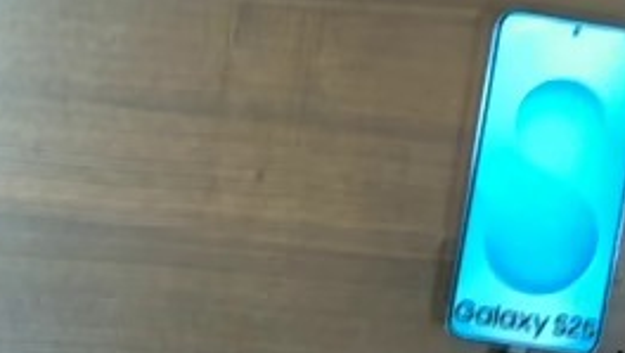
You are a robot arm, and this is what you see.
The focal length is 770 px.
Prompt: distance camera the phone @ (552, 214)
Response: 34.4 centimetres

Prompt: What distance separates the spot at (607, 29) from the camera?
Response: 33.6 centimetres

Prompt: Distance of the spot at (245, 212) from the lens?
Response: 33.9 centimetres

